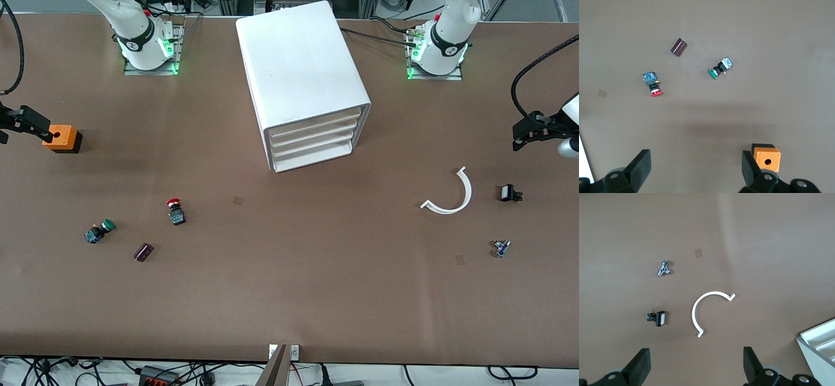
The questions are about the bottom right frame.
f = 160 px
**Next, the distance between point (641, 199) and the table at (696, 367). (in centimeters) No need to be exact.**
around 64 centimeters

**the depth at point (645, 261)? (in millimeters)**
around 567 millimeters

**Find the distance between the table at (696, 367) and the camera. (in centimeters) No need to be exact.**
around 59 centimeters

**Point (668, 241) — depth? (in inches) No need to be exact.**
around 22 inches

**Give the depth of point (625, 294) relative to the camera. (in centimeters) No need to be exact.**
around 58 centimeters

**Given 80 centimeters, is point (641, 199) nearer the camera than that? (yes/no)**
yes

